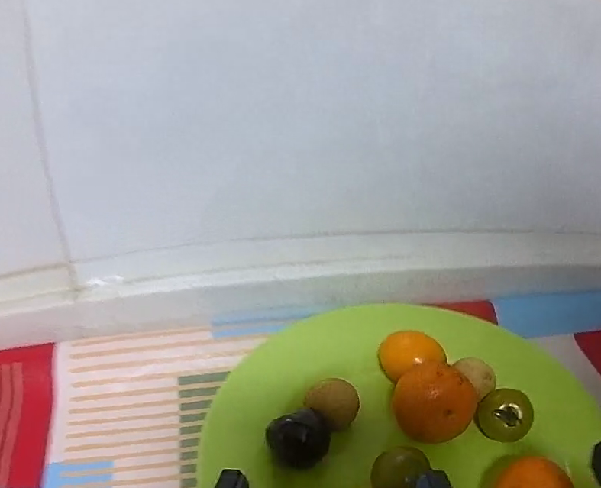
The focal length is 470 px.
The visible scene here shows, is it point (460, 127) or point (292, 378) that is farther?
point (460, 127)

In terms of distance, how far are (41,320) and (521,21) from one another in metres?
0.328

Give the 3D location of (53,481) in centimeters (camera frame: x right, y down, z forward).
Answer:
(-12.7, 10.9, 18.9)

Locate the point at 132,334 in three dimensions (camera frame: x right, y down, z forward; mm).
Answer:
(-101, 50, 266)

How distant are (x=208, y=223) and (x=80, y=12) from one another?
0.457 feet

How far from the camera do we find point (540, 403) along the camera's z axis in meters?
0.222

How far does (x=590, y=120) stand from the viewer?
0.870 feet

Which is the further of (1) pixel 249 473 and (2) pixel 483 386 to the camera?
(2) pixel 483 386

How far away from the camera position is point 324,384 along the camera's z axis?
0.219 metres

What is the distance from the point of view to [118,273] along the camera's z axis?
0.266 metres

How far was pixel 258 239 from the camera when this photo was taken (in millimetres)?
276

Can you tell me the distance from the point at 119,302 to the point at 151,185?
0.231 feet

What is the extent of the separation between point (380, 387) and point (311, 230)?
10.0 cm

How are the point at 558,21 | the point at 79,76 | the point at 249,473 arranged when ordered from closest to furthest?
the point at 249,473 < the point at 79,76 < the point at 558,21

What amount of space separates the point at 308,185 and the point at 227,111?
6.2 centimetres

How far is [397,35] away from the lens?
227 millimetres

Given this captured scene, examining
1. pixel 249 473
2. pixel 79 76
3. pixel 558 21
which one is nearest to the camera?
pixel 249 473

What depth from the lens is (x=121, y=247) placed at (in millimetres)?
260

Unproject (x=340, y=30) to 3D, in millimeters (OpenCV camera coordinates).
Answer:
(18, -110, 222)

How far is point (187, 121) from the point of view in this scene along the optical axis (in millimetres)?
233

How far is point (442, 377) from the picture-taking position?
0.207 m

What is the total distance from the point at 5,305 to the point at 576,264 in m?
0.392

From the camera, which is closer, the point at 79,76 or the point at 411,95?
the point at 79,76
